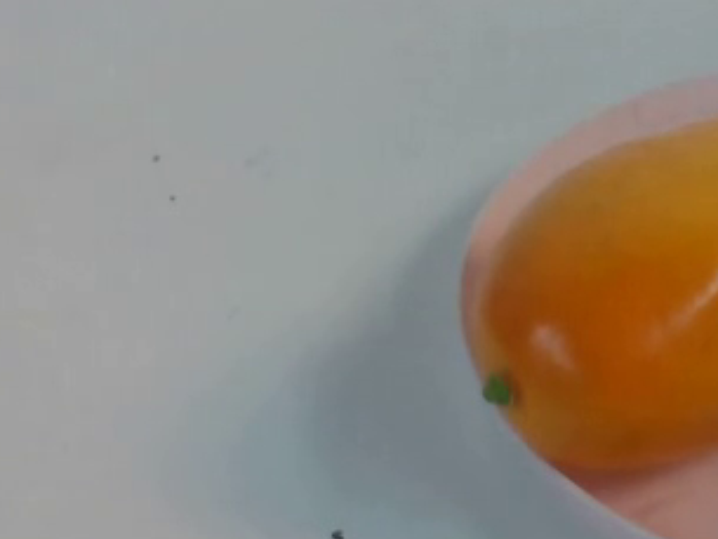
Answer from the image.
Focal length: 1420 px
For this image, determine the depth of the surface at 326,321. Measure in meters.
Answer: 0.348 meters.
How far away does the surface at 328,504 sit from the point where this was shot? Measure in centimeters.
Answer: 30.0 centimeters.
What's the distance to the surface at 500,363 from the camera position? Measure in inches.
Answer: 10.3 inches.
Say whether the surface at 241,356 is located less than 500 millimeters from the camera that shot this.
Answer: Yes.
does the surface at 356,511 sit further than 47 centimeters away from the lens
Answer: No.
